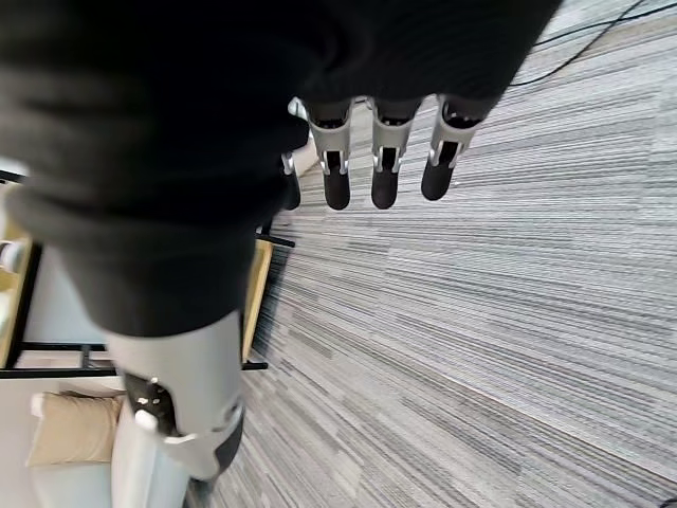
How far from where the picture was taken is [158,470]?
1304 millimetres

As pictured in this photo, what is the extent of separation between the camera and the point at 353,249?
3.409ft

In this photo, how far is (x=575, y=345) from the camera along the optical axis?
54.3 centimetres

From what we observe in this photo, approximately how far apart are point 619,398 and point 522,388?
0.138m

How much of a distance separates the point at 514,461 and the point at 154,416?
70.3 cm

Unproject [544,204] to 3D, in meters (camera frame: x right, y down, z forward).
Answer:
(0.417, -0.125, 0.622)

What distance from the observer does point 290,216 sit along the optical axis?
1.409 m

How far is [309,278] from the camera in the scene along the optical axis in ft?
3.966

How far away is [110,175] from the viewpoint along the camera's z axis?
4.1cm

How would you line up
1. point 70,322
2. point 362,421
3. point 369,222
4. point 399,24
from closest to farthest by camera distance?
point 399,24 < point 362,421 < point 369,222 < point 70,322

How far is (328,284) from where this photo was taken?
111.0 centimetres

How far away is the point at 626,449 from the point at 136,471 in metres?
1.498

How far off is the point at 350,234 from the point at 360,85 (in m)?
1.004

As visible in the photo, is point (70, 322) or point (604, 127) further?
point (70, 322)

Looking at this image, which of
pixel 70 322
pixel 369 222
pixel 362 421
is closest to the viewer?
pixel 362 421

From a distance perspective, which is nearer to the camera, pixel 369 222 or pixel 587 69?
pixel 587 69

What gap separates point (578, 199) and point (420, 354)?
1.427ft

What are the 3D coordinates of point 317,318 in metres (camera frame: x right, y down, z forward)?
(-0.016, 0.159, 1.122)

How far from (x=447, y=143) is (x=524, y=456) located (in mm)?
643

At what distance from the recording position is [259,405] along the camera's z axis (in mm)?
1321

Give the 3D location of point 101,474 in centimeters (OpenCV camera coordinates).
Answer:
(-103.1, 94.6, 153.7)

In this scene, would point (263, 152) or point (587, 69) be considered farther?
point (587, 69)

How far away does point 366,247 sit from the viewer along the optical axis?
99.5 cm
